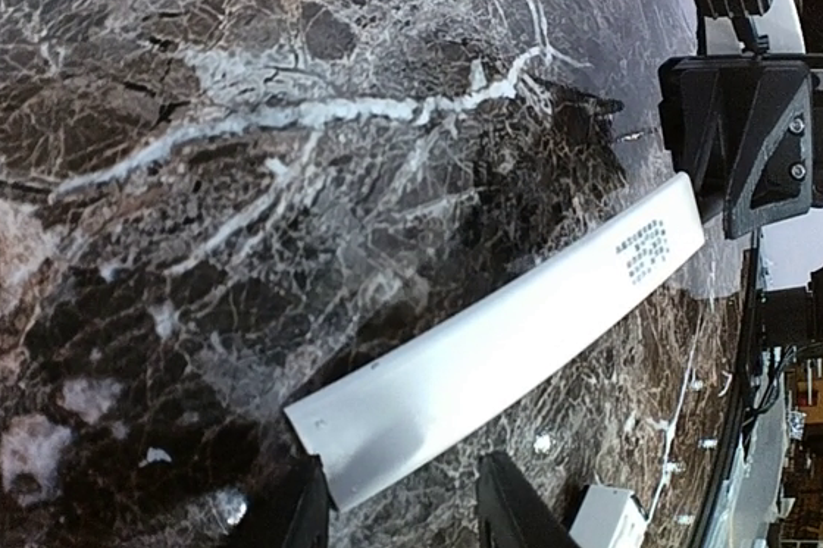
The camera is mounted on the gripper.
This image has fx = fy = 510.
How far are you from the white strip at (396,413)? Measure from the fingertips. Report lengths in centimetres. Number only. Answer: 1.4
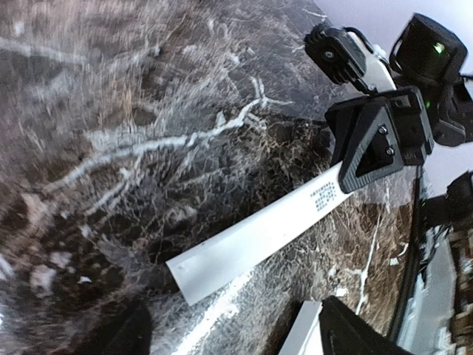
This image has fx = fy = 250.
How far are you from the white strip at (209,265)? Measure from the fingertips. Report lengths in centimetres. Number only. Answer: 3.2
